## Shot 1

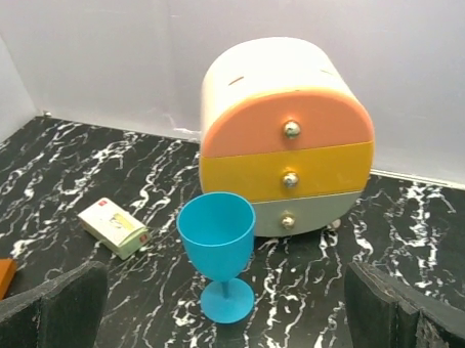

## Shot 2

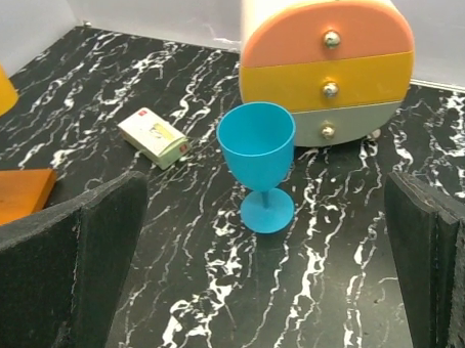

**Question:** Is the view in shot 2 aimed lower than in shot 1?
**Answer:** Yes

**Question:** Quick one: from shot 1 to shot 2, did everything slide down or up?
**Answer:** Up

